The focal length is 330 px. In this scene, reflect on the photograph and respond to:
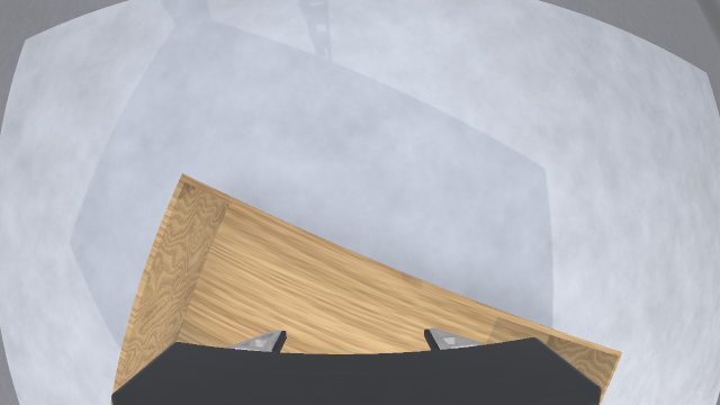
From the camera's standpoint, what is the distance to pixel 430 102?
263mm

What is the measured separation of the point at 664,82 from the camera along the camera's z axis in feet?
1.054

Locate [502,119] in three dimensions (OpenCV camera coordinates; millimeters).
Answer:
(129, -75, 270)

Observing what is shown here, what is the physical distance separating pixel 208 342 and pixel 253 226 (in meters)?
0.100

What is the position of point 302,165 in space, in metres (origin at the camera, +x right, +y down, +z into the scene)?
(-0.044, -0.028, 0.245)

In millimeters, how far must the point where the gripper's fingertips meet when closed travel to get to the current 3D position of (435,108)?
197

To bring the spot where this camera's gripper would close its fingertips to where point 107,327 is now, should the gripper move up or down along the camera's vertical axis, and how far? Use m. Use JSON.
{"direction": "down", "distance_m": 0.047}

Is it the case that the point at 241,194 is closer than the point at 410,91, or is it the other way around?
the point at 241,194

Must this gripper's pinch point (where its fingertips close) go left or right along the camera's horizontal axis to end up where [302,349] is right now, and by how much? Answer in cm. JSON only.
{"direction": "left", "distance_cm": 4.2}

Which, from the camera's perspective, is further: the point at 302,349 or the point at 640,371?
the point at 640,371

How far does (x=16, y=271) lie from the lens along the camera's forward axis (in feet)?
0.650

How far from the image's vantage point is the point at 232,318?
223 mm

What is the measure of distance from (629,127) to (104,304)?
0.583 m

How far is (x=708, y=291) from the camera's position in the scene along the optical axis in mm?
297

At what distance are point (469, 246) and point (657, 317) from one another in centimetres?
31.2

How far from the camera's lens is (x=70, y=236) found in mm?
213

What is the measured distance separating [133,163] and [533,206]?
1.152 feet

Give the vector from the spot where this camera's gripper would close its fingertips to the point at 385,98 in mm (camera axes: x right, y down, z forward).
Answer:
(23, -148, 115)

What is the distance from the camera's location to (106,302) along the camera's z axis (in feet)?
0.698

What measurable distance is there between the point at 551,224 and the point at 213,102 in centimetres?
31.6

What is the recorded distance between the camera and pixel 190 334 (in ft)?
0.714

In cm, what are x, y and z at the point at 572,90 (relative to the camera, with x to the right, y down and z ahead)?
(22.9, -12.1, 28.7)

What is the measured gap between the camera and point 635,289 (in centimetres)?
27.3

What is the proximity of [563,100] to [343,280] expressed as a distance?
0.281 metres
